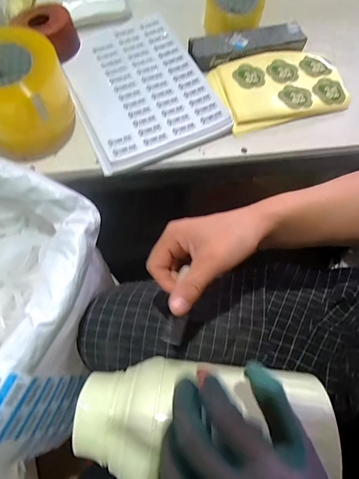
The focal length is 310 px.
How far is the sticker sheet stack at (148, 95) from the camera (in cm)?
50.2
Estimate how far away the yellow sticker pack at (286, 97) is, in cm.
51.9
